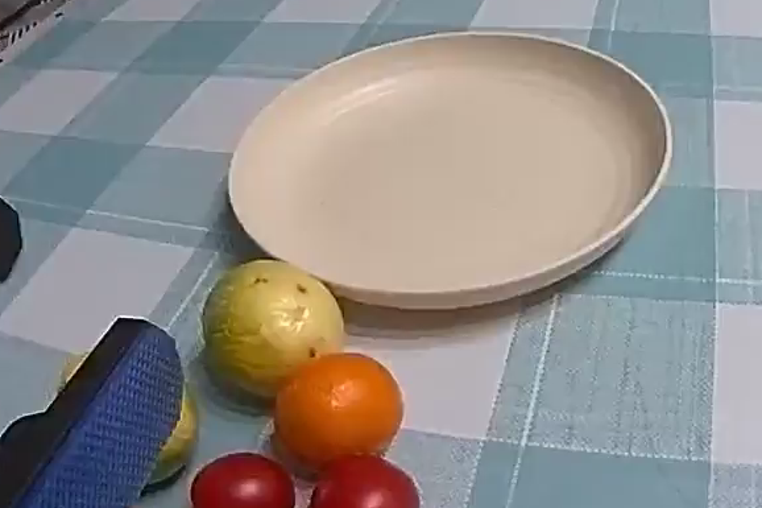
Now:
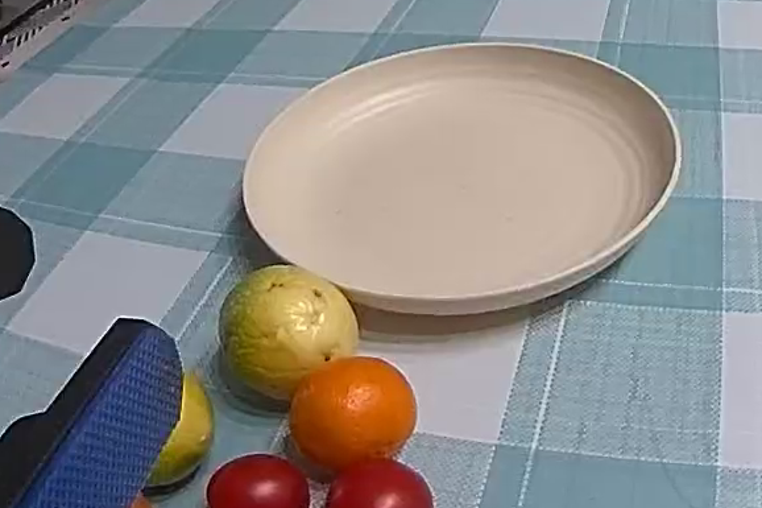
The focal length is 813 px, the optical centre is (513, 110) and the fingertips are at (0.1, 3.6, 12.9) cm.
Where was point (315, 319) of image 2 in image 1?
[299, 315]
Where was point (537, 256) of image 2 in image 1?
[527, 248]
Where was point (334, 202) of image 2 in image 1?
[321, 195]
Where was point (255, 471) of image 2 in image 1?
[239, 470]
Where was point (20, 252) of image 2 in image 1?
[8, 240]
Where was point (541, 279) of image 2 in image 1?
[530, 271]
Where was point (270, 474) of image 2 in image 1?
[255, 473]
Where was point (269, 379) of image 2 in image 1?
[253, 376]
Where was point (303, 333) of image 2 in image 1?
[286, 330]
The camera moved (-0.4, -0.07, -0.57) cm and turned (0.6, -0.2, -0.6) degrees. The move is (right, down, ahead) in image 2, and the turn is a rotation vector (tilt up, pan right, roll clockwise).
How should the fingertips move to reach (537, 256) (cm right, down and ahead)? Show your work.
In image 1: (527, 248)
Lens distortion: too large to triangulate
Depth ≈ 34.9 cm
Right of the camera = (x - centre x) × depth / focal length = (537 - 513) × 34.9 / 813 = 1.0 cm
Down from the camera = (y - centre y) × depth / focal length = (256 - 110) × 34.9 / 813 = 6.3 cm
Offset = (right, down, depth) - fingertips = (1.0, 6.3, 34.9) - (0.1, 3.6, 12.9) = (0.9, 2.7, 22.0) cm
Between the fingers? no
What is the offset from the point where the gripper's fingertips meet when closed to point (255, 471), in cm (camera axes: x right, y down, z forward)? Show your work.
In image 1: (239, 470)
Lens distortion: too large to triangulate
Depth ≈ 22.8 cm
Right of the camera ≈ -8.1 cm
Down from the camera ≈ 11.3 cm
Offset = (right, down, depth) - fingertips = (-8.1, 11.3, 22.8) - (0.1, 3.6, 12.9) = (-8.2, 7.7, 9.9) cm
Between the fingers? no
